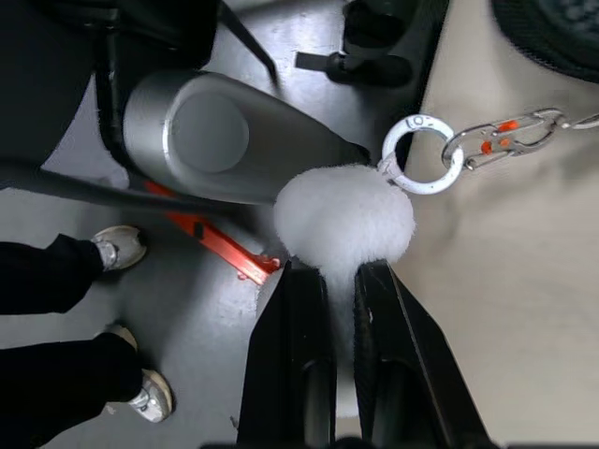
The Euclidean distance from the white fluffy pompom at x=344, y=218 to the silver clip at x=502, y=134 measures 7.3cm.
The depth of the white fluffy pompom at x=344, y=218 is 8.3cm.
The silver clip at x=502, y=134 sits 11.9cm from the camera.
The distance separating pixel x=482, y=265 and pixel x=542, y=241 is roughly 2.1cm.
